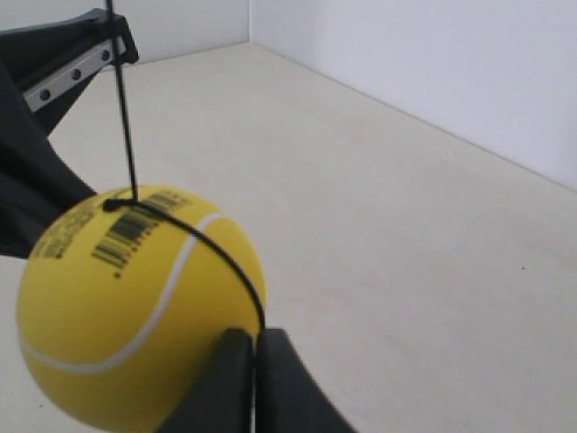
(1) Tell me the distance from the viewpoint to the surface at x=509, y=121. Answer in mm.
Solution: 648 mm
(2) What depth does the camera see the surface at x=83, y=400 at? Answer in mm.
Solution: 109 mm
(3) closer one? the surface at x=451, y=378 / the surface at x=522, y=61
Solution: the surface at x=451, y=378
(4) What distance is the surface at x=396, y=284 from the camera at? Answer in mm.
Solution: 473 mm
